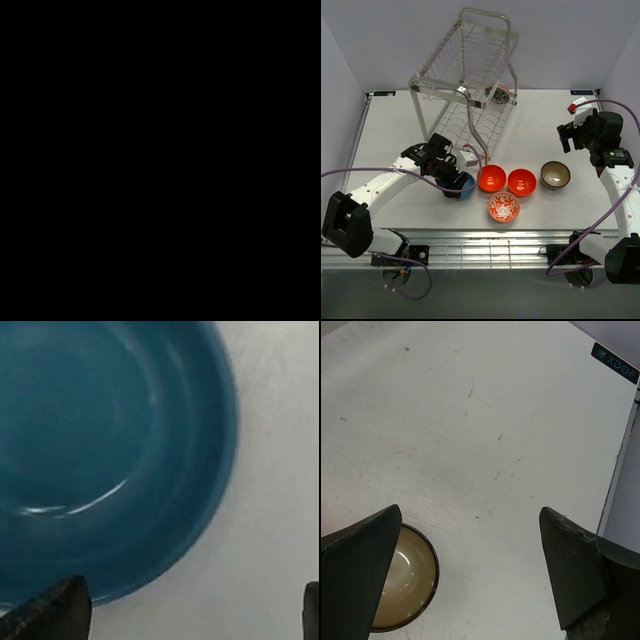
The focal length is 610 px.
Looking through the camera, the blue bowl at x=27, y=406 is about 21.4 cm away.
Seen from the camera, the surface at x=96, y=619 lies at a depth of 24.4 cm.
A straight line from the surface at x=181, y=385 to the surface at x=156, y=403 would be 1.4 cm long.
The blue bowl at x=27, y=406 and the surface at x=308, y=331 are 10.5 cm apart.
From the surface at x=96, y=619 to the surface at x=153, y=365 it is 10.3 cm.
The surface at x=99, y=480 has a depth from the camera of 22.4 cm.
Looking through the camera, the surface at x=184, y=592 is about 24.6 cm away.
